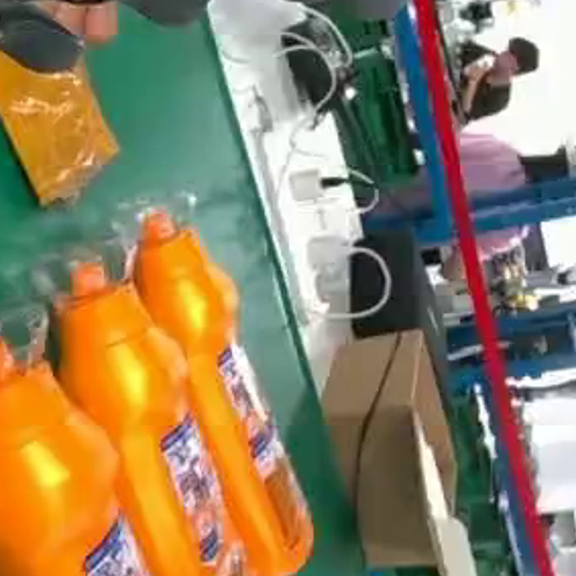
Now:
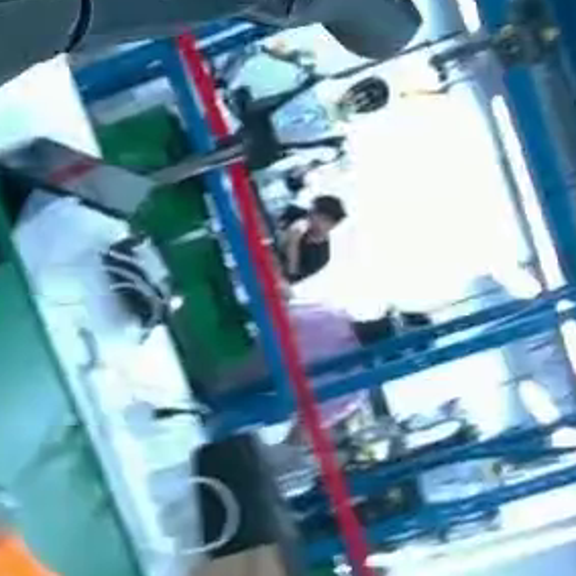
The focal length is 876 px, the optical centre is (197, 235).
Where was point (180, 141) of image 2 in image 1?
out of view
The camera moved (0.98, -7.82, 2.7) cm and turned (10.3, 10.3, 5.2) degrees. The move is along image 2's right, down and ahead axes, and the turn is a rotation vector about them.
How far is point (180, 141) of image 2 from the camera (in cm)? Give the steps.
Match in image 1: out of view, so can't triangulate
Estimated depth ≈ 239.3 cm
